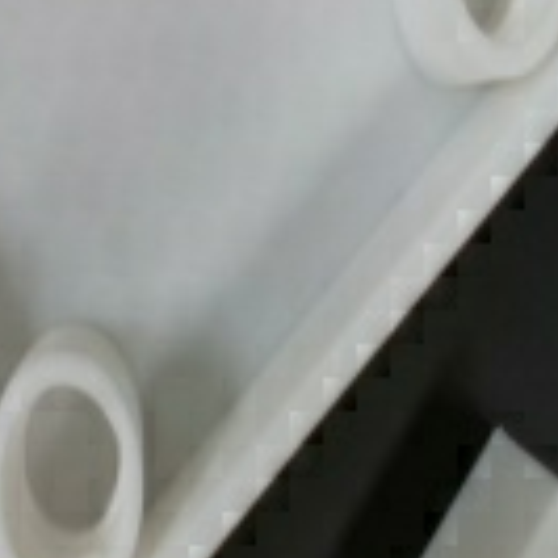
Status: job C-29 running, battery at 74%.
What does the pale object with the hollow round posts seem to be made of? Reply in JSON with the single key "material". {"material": "plastic"}
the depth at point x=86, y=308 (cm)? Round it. 16
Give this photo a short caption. White part with ring-shaped posts
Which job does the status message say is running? The status message says job C-29 is running.
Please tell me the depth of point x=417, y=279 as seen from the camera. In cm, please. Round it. 14
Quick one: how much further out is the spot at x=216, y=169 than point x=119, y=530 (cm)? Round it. 2
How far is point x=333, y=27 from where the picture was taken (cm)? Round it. 16
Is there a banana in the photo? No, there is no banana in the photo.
